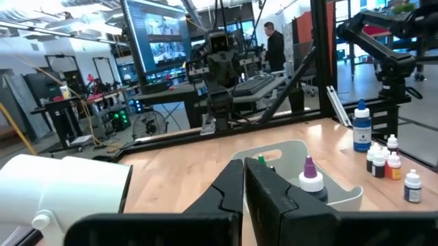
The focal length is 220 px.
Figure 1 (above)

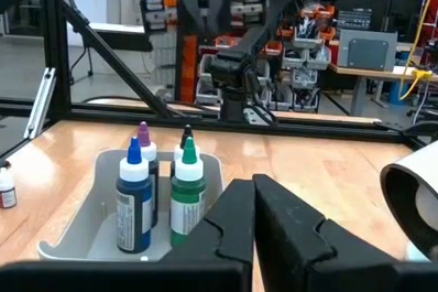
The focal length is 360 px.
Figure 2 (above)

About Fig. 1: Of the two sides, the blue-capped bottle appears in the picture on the right.
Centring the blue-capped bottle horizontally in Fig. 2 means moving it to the right.
